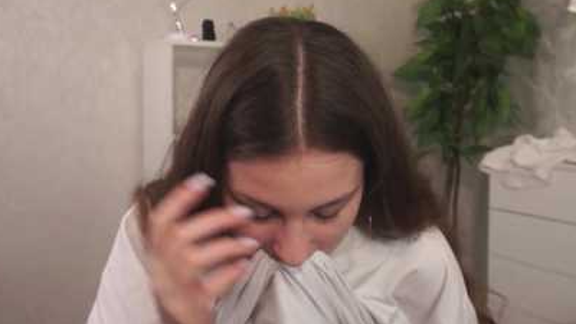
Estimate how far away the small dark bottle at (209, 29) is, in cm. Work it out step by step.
Edges: (208, 18), (208, 41)
Physical span: about 7.9 cm
Span in the image = 41 - 18 = 23 px
Focal length: about 510 px
Depth = focal length * physical span / span in the image = 510 * 7.9 / 23 = 175.2 cm
